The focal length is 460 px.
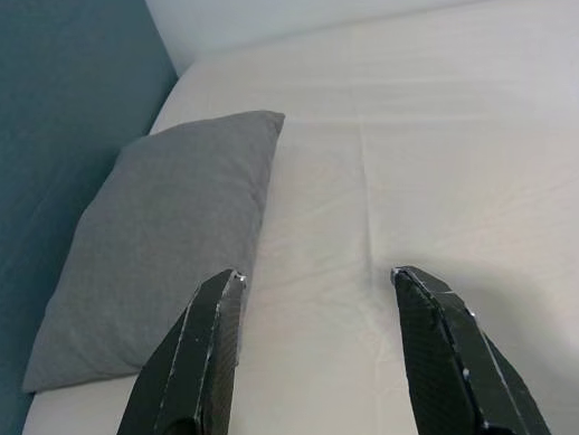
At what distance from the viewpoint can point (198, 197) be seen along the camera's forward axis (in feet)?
1.705

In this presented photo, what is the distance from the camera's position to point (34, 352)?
0.487m

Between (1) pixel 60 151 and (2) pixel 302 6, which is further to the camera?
(2) pixel 302 6

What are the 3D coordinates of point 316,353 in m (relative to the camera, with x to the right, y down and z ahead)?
(0.028, 0.138, 0.459)

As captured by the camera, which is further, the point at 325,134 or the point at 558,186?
the point at 325,134

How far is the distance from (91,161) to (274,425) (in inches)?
18.18

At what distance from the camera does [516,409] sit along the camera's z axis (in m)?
0.068

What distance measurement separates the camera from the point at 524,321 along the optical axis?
42.1 centimetres

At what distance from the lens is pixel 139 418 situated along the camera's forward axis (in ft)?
0.220

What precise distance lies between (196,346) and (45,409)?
1.720 feet

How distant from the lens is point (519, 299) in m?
0.440

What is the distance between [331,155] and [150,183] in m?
0.261

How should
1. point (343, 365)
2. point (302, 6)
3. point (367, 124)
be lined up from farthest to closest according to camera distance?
point (302, 6), point (367, 124), point (343, 365)

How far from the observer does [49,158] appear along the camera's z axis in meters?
0.587

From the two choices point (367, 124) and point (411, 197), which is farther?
point (367, 124)

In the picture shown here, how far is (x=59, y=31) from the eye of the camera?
63.0 centimetres

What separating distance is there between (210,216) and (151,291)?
0.103m

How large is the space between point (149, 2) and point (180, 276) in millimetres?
685

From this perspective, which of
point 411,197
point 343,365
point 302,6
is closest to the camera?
point 343,365

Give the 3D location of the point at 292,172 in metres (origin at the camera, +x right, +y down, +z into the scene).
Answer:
(0.004, -0.063, 0.668)

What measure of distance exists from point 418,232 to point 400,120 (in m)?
0.229

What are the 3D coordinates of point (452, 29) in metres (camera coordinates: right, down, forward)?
(0.292, -0.336, 0.840)

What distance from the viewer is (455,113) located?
67.3 cm
